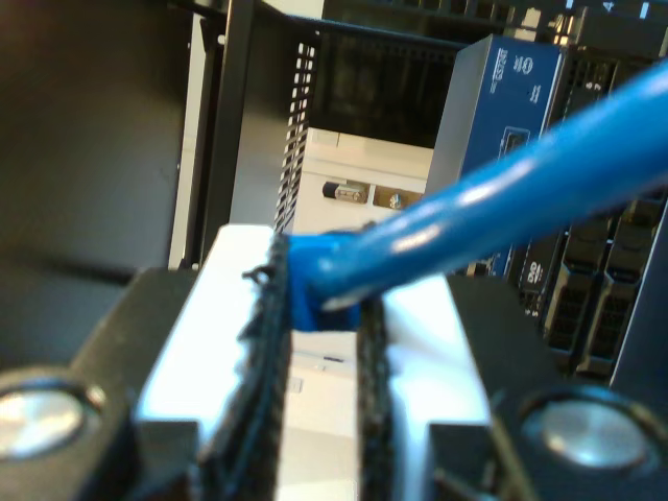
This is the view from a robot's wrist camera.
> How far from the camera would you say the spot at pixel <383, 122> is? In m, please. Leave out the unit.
3.03
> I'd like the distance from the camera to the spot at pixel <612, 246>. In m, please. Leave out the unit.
0.42
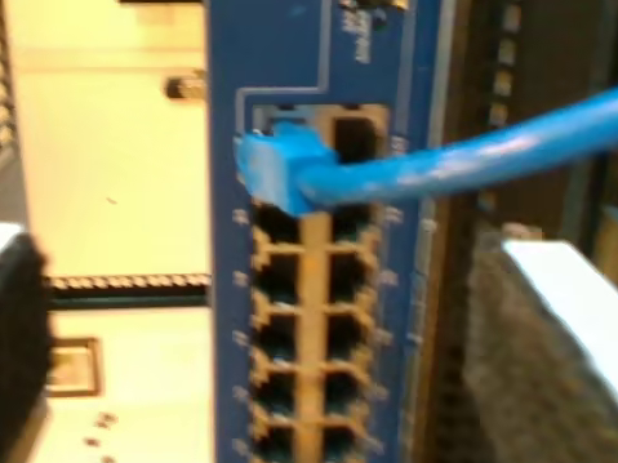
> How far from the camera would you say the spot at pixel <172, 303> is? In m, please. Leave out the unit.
0.84
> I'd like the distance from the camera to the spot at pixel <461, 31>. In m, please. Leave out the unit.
0.14
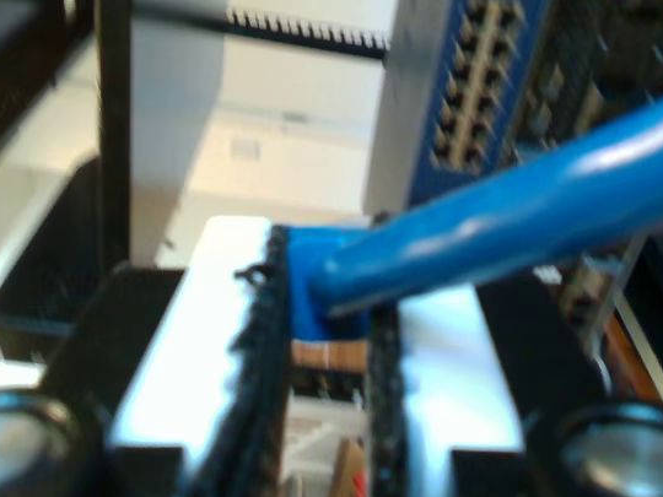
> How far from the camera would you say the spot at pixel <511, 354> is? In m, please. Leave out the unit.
0.08
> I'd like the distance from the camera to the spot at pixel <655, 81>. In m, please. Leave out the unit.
0.36
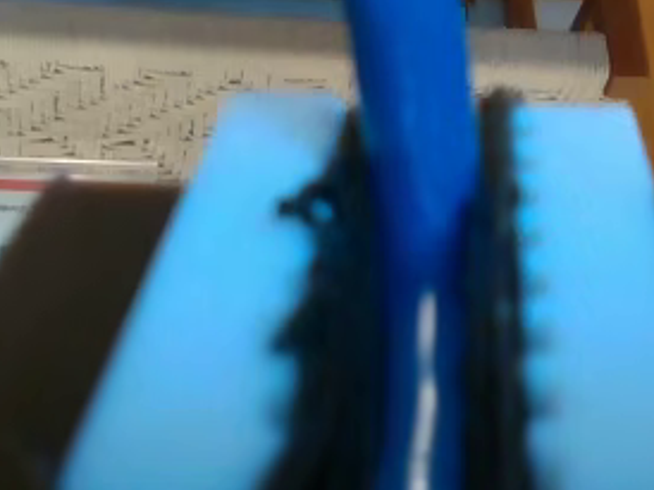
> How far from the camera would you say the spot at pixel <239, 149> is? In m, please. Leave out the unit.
0.10
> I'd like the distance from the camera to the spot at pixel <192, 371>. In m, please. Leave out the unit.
0.08
